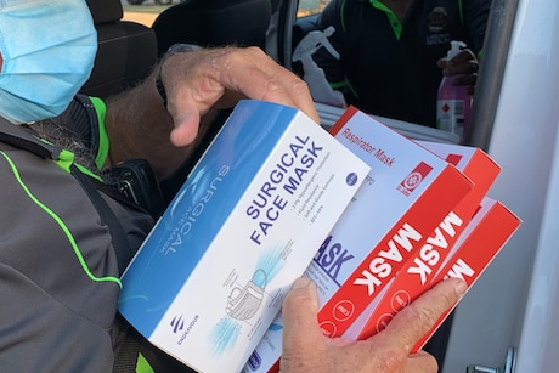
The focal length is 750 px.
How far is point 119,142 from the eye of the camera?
1.83 metres

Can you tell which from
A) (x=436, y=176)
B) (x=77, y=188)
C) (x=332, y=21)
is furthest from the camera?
(x=332, y=21)

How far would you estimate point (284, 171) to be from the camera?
109cm

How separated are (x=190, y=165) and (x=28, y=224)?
84 centimetres

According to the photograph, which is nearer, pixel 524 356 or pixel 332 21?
pixel 524 356

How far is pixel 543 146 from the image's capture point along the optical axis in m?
1.13

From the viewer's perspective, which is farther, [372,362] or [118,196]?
[118,196]

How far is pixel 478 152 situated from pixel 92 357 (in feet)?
1.98

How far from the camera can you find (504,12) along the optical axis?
3.84 feet

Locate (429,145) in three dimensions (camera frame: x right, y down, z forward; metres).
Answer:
(0.23, -0.07, 1.22)

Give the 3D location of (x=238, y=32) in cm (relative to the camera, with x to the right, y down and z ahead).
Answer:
(-18, -70, 337)

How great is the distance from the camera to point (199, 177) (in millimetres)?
1217

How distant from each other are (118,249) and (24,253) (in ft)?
0.89

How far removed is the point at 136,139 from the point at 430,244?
933 millimetres

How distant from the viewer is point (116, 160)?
6.06 feet

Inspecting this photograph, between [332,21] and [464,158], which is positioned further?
[332,21]

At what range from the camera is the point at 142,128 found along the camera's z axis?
69.7 inches

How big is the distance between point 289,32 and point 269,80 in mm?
2604

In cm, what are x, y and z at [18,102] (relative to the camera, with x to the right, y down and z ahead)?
(-45, -14, 126)

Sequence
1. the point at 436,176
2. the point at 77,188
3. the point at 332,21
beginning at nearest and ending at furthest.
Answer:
the point at 436,176 < the point at 77,188 < the point at 332,21

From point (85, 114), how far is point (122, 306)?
799 millimetres

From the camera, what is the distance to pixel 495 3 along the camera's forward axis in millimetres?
1203

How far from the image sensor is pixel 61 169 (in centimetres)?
126
